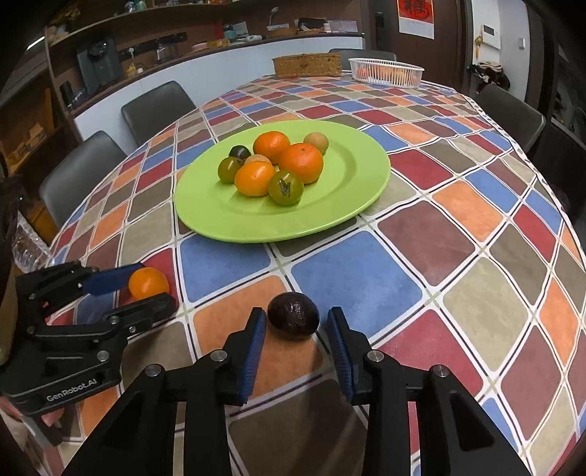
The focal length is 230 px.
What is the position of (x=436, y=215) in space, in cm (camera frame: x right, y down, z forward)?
(12.1, -3.2, 16.7)

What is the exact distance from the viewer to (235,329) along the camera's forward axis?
0.426ft

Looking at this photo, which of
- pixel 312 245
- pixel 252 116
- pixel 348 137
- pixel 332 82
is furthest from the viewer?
pixel 332 82

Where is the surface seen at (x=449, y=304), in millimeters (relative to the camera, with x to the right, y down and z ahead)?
(100, 34, 120)

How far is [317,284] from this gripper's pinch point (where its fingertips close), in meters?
0.024

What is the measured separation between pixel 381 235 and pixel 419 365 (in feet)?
0.319

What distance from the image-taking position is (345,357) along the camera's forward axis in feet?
0.262

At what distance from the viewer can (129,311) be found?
0.105 metres

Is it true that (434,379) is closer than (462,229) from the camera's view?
Yes

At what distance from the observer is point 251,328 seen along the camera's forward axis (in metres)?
0.100

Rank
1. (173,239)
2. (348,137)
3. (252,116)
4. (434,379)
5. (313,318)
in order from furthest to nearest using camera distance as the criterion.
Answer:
(252,116) → (348,137) → (173,239) → (313,318) → (434,379)

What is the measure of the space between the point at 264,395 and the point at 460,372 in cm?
11.4

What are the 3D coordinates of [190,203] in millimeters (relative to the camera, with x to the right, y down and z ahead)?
(-98, -45, 188)

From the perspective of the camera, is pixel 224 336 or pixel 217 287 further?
pixel 217 287

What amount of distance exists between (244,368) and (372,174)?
0.177 metres

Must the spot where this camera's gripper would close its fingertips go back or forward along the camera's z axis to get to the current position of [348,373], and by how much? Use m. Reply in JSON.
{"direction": "back", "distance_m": 0.057}

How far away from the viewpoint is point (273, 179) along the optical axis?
0.174m

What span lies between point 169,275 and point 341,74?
90.5 cm

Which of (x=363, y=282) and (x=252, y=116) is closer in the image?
(x=363, y=282)

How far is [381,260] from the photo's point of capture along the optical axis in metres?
0.148

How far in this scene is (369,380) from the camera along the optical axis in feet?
0.226

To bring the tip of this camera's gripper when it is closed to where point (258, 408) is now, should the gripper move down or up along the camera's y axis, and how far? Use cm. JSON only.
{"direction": "down", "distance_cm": 4.7}

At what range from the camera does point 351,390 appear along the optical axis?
0.217 ft

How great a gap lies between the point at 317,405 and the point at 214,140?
14.86 inches

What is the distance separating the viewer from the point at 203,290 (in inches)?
5.90

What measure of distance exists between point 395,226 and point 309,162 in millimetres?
88

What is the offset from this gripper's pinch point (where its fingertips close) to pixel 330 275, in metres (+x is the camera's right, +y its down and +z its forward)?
(0.021, -0.021, 0.017)
